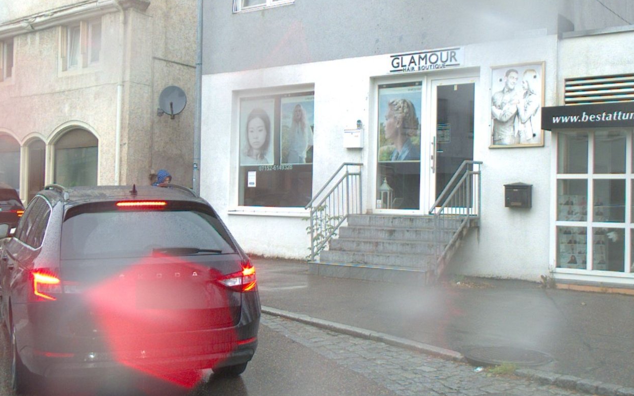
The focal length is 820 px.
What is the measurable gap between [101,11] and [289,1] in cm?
573

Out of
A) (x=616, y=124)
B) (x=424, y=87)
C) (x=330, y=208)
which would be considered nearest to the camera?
(x=616, y=124)

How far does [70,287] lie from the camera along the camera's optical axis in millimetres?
5140

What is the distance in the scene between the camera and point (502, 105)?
43.7ft

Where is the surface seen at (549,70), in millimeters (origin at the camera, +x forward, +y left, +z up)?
(12889, -3588, 1878)

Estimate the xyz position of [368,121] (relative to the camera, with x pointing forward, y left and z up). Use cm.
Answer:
(1483, -92, 131)

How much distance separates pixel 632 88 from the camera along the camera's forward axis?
484 inches

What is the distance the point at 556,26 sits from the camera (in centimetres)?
1286

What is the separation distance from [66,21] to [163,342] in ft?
55.1

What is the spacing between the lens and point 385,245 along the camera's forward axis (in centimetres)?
1320

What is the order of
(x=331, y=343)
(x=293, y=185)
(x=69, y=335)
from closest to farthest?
1. (x=69, y=335)
2. (x=331, y=343)
3. (x=293, y=185)

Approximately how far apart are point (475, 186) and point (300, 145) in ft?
12.5

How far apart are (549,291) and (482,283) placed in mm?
1028

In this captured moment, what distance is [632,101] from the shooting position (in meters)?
12.3

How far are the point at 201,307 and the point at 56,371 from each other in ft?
3.27

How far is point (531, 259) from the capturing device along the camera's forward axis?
13054mm

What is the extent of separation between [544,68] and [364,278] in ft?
13.7

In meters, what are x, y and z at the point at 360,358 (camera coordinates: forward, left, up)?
(7.36, -0.39, -1.37)

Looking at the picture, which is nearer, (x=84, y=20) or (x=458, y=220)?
(x=458, y=220)

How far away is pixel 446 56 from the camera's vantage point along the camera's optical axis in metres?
13.9

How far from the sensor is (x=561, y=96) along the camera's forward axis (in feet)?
42.1

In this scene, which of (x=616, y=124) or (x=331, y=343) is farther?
(x=616, y=124)
